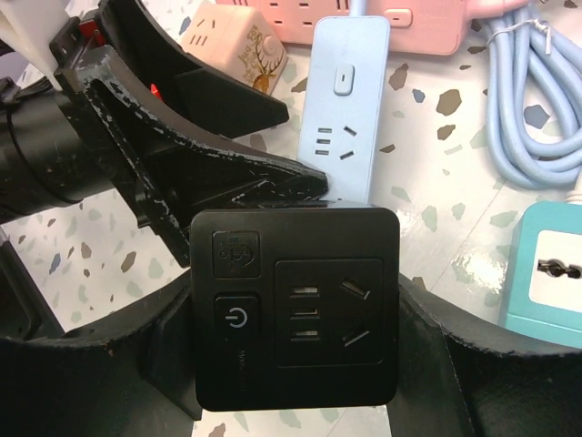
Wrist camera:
**Question:** Not the length, the width: how wide is the black plug block at x=296, y=284? Answer in a sentence.
**Answer:** The physical width of the black plug block at x=296, y=284 comes out to 57mm.

**Question:** In this image, which is closer: the cream cube socket or the black plug block at x=296, y=284? Answer in a sentence.
**Answer:** Measured from the camera, the closer of the cream cube socket and the black plug block at x=296, y=284 is the black plug block.

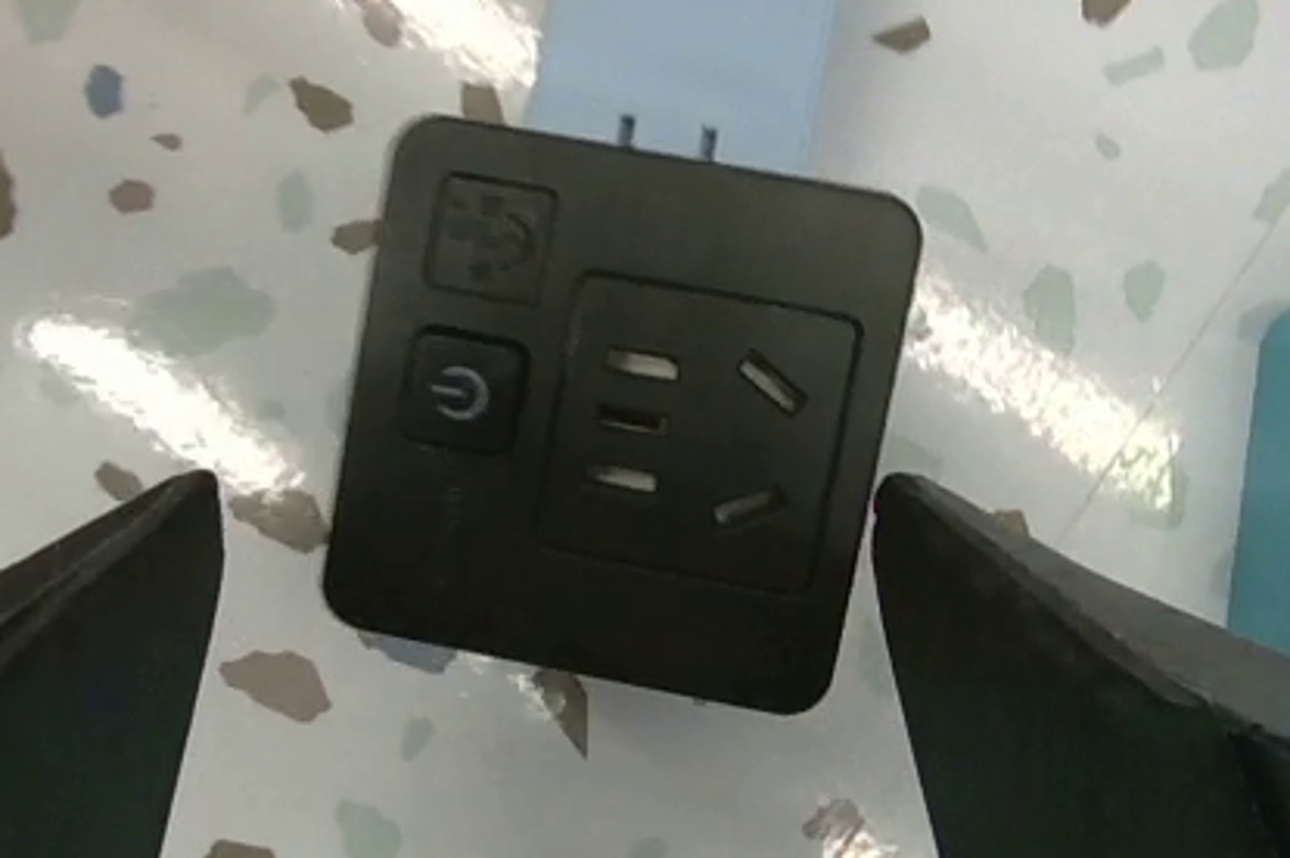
**Question:** Not the length, the width: how wide is the black cube adapter? Answer in a sentence.
**Answer:** The physical width of the black cube adapter comes out to 68mm.

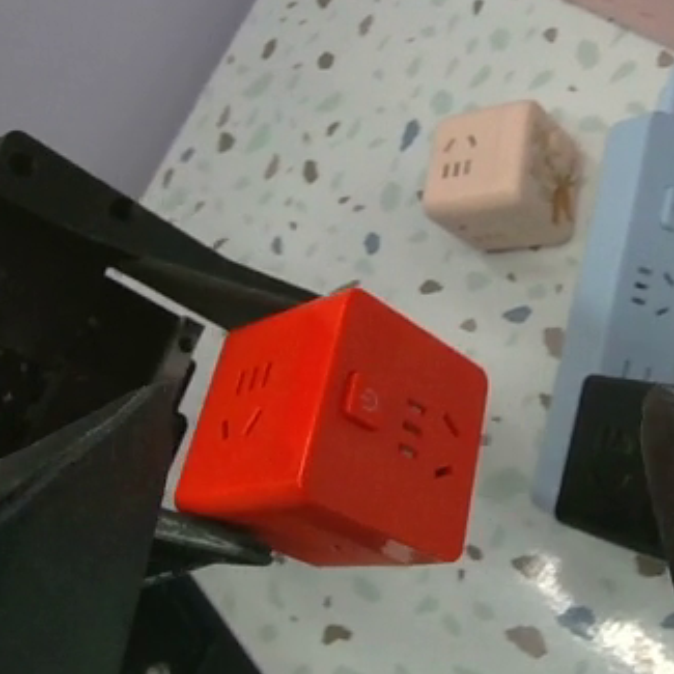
**Question:** Not the length, the width: how wide is the red cube plug? Answer in a sentence.
**Answer:** The physical width of the red cube plug comes out to 78mm.

